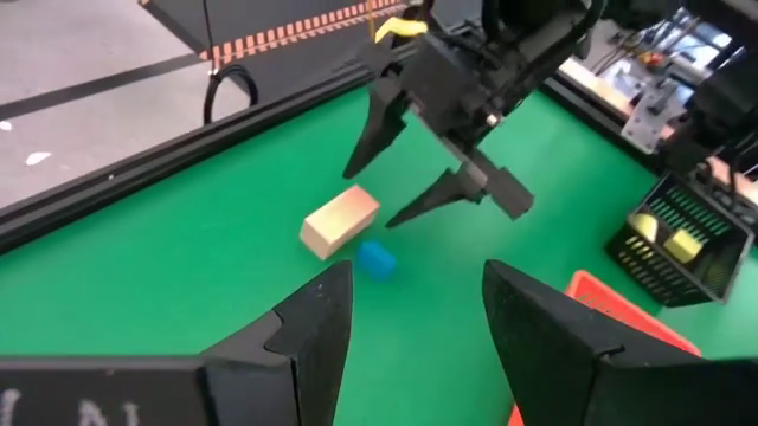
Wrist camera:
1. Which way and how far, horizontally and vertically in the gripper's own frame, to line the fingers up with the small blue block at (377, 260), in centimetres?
The alignment correction needed for the small blue block at (377, 260) in gripper coordinates is 1.5 cm to the left and 8.2 cm down.
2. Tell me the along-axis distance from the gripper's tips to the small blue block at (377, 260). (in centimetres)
The small blue block at (377, 260): 17.9 cm.
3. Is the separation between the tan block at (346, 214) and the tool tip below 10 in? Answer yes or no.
Yes.
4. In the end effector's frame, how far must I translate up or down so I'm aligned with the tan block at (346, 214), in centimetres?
The gripper's vertical error to the tan block at (346, 214), expressed in its own frame, is 5.0 cm down.
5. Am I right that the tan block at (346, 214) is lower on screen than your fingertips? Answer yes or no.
No.
